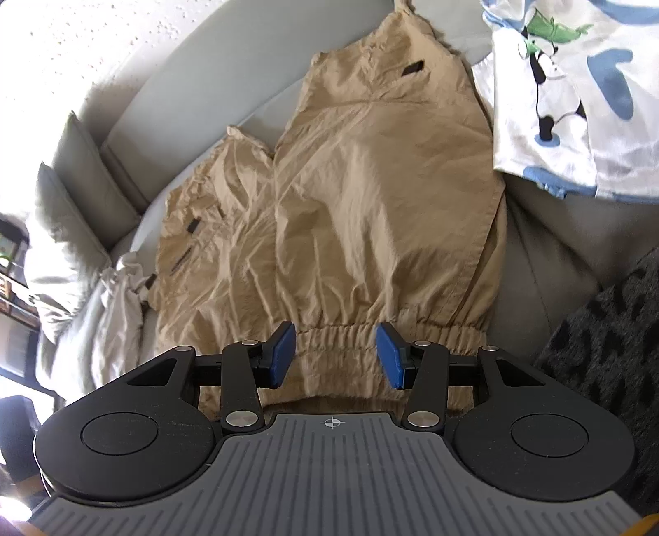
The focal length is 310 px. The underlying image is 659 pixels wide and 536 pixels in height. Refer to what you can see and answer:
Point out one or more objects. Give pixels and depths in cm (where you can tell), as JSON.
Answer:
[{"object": "waistband", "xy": [341, 342], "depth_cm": 17.2}, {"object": "dark spotted blanket", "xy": [609, 330]}, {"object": "white cartoon-print garment", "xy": [577, 95], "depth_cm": 13.0}, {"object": "shorts", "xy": [363, 198], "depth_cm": 20.6}]

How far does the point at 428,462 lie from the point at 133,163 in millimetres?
965

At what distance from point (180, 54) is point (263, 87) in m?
0.23

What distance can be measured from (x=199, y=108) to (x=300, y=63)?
26.4 centimetres

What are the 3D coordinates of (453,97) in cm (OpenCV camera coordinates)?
(10.9, -16.1, 24.6)

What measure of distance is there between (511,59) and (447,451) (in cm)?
27.7

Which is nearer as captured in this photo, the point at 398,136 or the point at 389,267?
the point at 389,267

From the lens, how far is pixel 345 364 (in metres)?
0.17

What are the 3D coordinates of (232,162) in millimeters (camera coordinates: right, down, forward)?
(-160, -162, 433)

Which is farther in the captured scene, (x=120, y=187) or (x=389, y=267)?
(x=120, y=187)

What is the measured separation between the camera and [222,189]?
426 millimetres

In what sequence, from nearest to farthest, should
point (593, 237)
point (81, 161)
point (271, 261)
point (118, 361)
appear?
point (593, 237) → point (271, 261) → point (118, 361) → point (81, 161)

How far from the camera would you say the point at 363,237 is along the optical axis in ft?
0.63

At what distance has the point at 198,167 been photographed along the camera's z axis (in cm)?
53.7

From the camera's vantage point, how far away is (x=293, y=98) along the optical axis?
46.0cm

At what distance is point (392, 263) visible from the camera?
167 mm

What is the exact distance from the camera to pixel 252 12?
0.46 meters

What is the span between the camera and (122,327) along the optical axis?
0.35 m
